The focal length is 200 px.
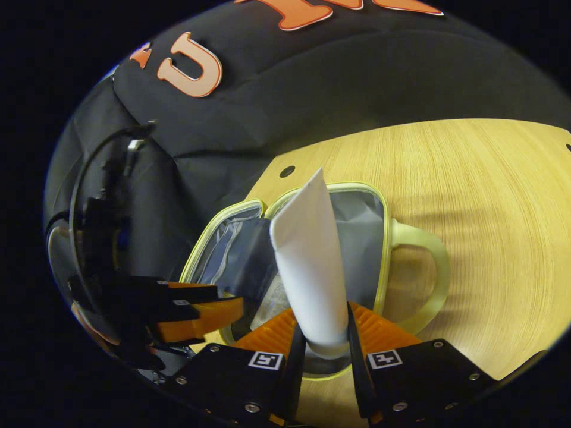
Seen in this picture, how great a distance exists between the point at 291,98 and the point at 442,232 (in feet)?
1.499

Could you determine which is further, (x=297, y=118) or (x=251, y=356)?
(x=297, y=118)

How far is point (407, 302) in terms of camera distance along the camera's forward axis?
151mm

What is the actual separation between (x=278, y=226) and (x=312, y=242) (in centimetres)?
1.9

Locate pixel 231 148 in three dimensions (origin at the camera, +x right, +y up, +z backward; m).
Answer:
(-0.167, 0.216, -0.516)

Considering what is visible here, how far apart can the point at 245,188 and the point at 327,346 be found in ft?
1.903

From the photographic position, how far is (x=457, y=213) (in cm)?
17.7

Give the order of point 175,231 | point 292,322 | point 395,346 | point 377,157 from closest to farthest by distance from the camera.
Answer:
point 395,346, point 292,322, point 377,157, point 175,231

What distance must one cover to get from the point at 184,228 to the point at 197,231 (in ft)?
0.198

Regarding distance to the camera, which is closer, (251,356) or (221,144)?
(251,356)

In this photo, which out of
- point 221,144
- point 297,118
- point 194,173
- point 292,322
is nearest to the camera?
point 292,322

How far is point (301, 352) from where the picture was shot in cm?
7.7

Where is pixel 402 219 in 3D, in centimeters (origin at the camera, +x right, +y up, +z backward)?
(16.1, -0.7, -22.6)

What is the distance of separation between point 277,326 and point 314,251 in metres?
0.068

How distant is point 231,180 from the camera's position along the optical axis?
1.952ft

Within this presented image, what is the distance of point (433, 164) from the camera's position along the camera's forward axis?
249 millimetres

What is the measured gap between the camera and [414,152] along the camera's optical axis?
0.957 feet

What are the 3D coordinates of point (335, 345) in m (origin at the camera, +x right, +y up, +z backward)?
(0.026, -0.094, -0.090)

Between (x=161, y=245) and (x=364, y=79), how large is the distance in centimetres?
92.8

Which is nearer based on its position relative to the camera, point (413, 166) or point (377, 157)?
point (413, 166)

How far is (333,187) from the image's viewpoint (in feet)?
0.783

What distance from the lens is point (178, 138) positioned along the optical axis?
48.1cm

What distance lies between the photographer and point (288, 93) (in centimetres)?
38.1
